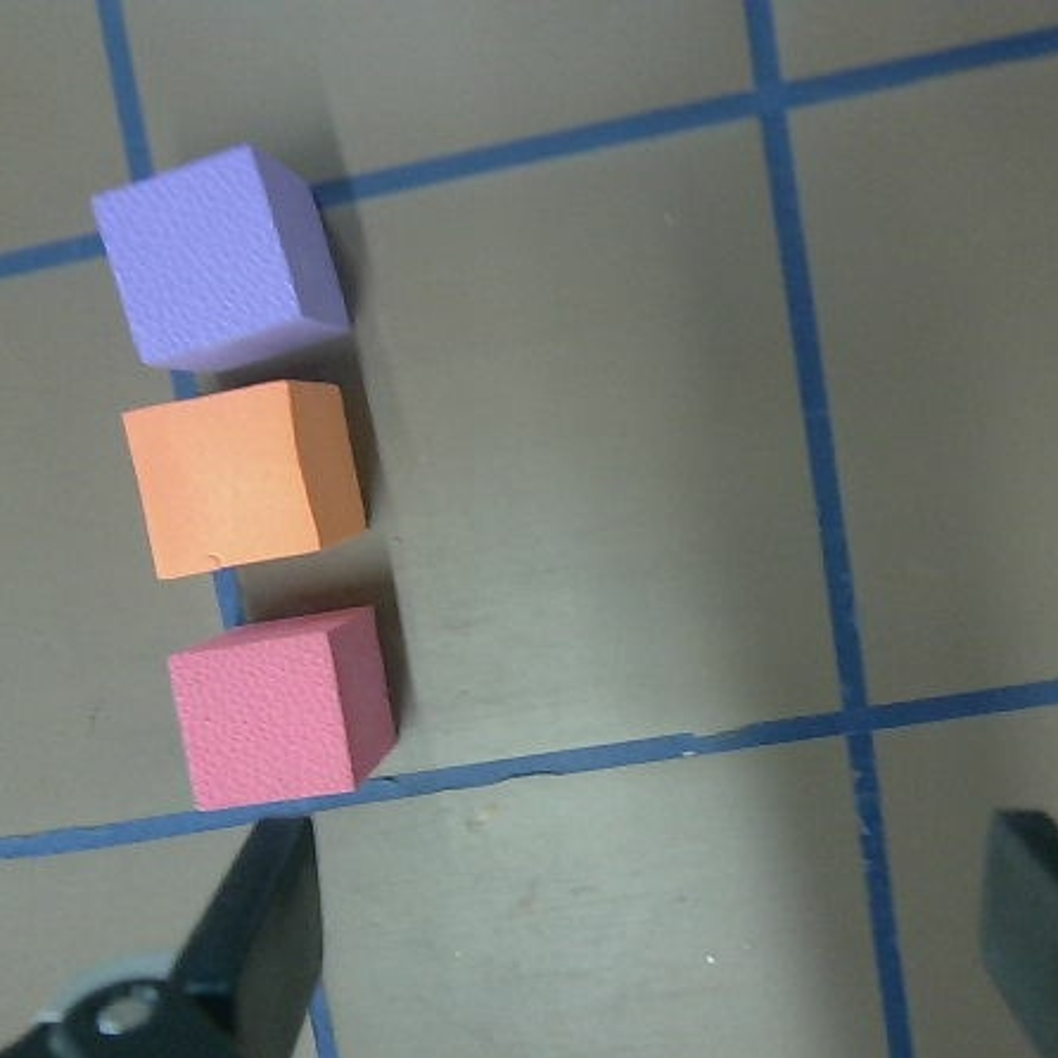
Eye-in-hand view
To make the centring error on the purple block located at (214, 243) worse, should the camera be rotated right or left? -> right
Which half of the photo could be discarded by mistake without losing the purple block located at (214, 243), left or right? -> right
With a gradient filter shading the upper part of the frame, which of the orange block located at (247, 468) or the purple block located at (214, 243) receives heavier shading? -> the purple block
